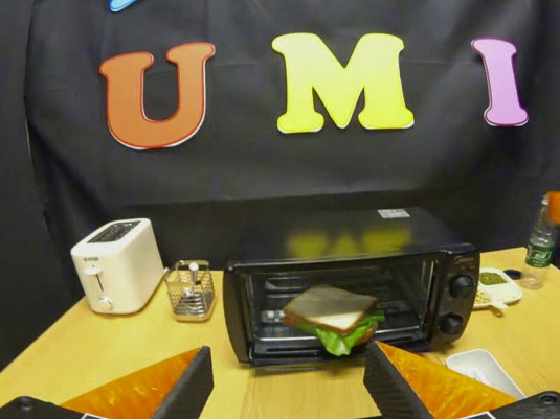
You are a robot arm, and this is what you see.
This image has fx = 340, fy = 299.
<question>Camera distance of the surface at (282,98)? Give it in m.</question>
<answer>0.732</answer>
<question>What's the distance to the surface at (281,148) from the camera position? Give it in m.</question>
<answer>0.752</answer>
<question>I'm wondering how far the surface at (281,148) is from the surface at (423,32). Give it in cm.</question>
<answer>51.4</answer>
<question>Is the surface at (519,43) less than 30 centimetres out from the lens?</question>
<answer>no</answer>
